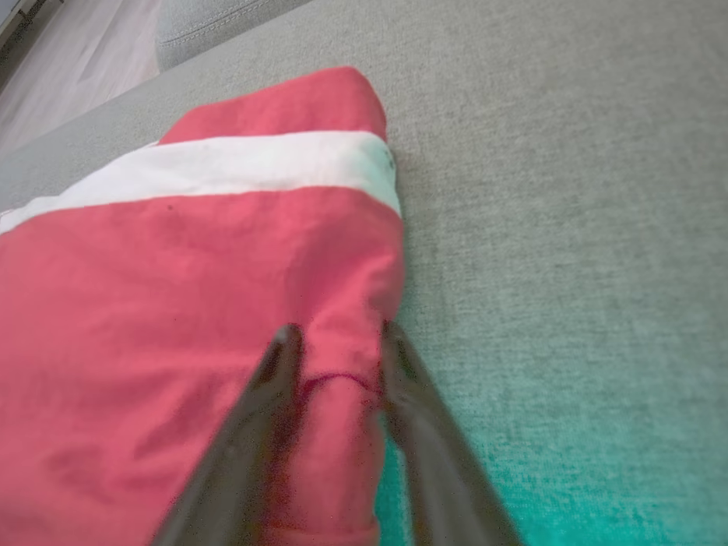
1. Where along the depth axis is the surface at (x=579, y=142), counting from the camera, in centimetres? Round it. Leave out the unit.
12
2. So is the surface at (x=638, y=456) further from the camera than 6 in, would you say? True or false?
false
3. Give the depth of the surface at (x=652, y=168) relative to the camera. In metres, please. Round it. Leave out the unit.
0.11
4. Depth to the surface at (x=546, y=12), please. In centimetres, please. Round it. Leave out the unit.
16
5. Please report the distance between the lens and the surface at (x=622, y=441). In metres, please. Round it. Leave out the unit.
0.09
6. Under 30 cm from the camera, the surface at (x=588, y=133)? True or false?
true
